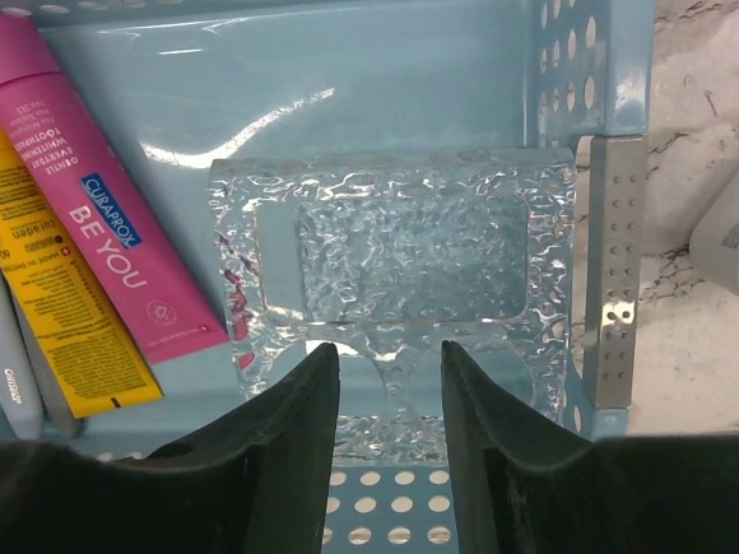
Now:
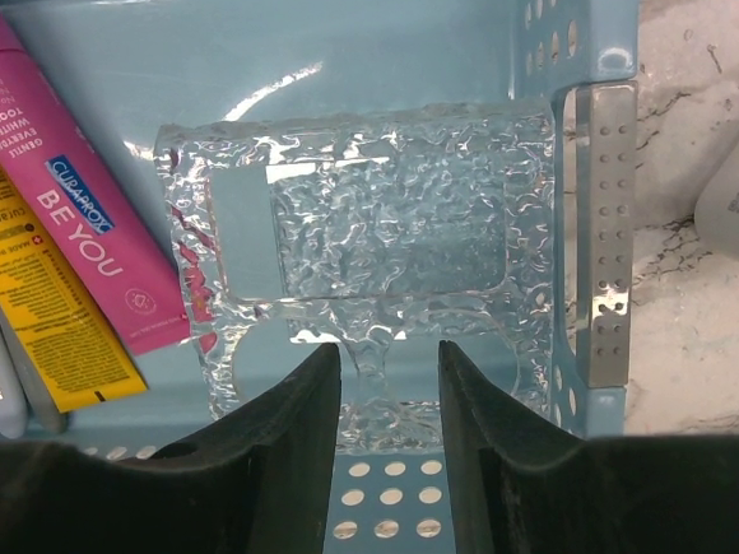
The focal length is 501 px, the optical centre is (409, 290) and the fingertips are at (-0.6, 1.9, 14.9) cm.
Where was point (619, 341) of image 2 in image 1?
[624, 367]
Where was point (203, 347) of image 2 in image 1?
[241, 364]
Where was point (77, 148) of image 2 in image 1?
[109, 166]
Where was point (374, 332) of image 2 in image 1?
[402, 354]
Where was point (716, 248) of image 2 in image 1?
[708, 277]
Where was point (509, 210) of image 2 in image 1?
[531, 249]
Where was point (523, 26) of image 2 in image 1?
[537, 68]
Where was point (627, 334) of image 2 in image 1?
[631, 362]
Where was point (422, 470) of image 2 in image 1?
[430, 479]
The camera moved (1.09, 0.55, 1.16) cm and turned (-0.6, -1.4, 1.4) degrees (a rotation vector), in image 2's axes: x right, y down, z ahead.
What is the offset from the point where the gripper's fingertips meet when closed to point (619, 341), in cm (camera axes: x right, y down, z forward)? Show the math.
Match in image 1: (624, 367)
Lens distortion: small
With the camera's turn undone = (624, 367) rotated by (0.6, 1.4, -1.4) degrees = (640, 357)
Parallax in x = 640 - 619 = 21 px
Pixels from centre = 640 - 409 = 231 px
Depth = (focal length * move right - pixels from centre * move ahead) / parallax = (501 * 1.09 - 231 * 1.16) / 21 = (546.09 - 267.96) / 21 = 278.13 / 21 = 13.2 cm
Right of the camera = (x - centre x) * depth / focal length = (619 - 409) * 13.2 / 501 = 5.5 cm
Down from the camera = (y - centre y) * depth / focal length = (341 - 290) * 13.2 / 501 = 1.3 cm
From the fingertips = (right, down, depth) - fingertips = (5.5, 1.3, 13.2) - (-0.6, 1.9, 14.9) = (6.1, -0.6, -1.7) cm
Between the fingers? no
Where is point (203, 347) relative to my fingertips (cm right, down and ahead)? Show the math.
Match in image 1: (241, 364)
Lens distortion: small
With the camera's turn undone = (241, 364) rotated by (0.6, 1.4, -1.4) degrees = (257, 362)
Parallax in x = 257 - 203 = 54 px
Pixels from centre = 257 - 409 = -152 px
Depth = (focal length * move right - pixels from centre * move ahead) / parallax = (501 * 1.09 - (-152) * 1.16) / 54 = (546.09 - (-176.32)) / 54 = 722.41 / 54 = 13.4 cm
Right of the camera = (x - centre x) * depth / focal length = (203 - 409) * 13.4 / 501 = -5.5 cm
Down from the camera = (y - centre y) * depth / focal length = (347 - 290) * 13.4 / 501 = 1.5 cm
From the fingertips = (right, down, depth) - fingertips = (-5.5, 1.5, 13.4) - (-0.6, 1.9, 14.9) = (-4.9, -0.4, -1.5) cm
Between the fingers? maybe
